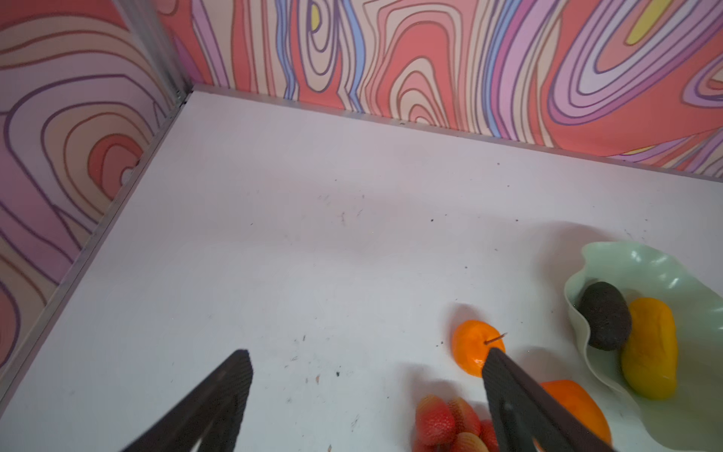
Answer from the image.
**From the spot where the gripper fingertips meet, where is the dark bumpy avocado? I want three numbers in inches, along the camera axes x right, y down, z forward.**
12.2, 2.1, 9.1

